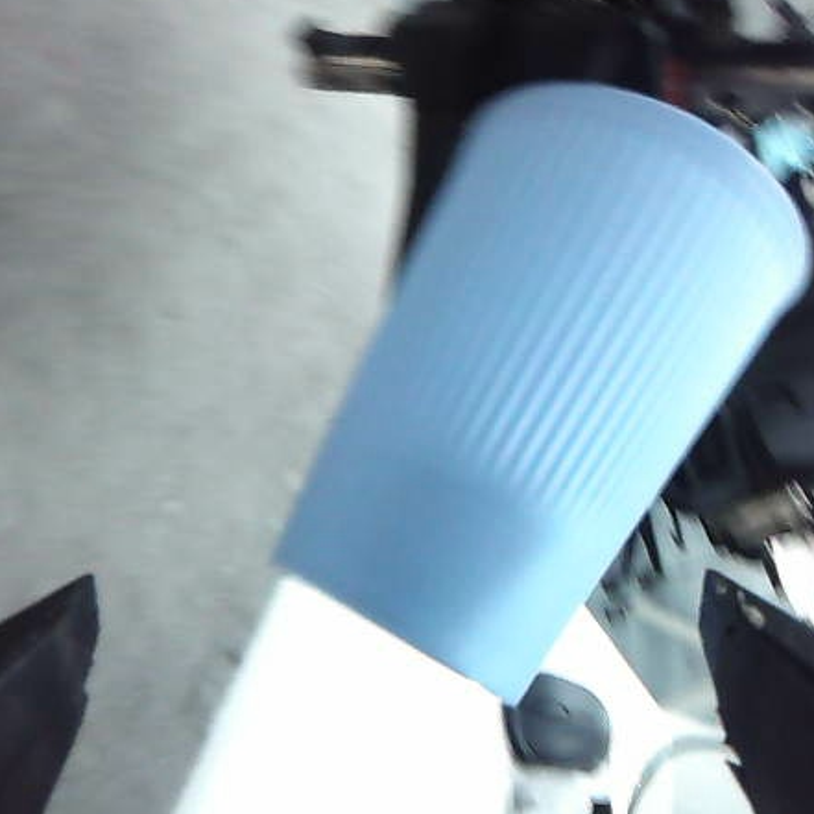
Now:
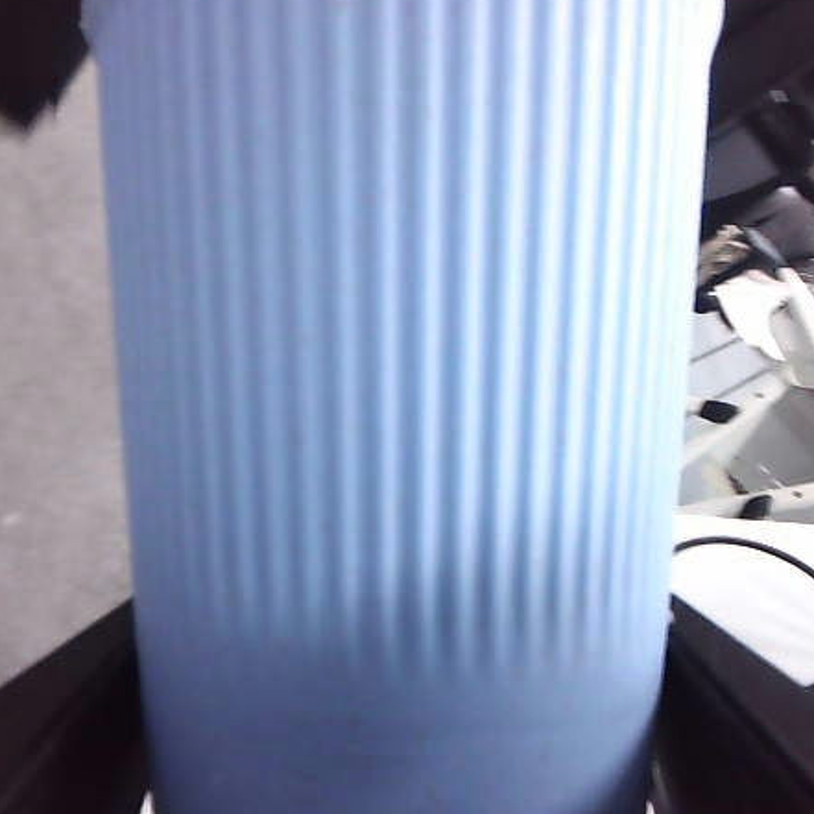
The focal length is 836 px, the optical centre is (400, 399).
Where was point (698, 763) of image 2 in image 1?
on the gripper
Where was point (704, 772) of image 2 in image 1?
on the gripper
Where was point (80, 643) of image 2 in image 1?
on the gripper
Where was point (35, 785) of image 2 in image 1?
on the gripper
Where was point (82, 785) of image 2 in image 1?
on the gripper
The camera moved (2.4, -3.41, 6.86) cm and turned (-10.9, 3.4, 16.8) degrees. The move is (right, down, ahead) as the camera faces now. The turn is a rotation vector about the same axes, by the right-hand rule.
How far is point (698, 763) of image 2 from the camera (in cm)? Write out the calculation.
Match in image 1: it moves with the camera, so can't triangulate
Estimated depth ≈ 9.4 cm
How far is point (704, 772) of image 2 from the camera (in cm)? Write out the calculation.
Match in image 1: it moves with the camera, so can't triangulate
Estimated depth ≈ 9.2 cm
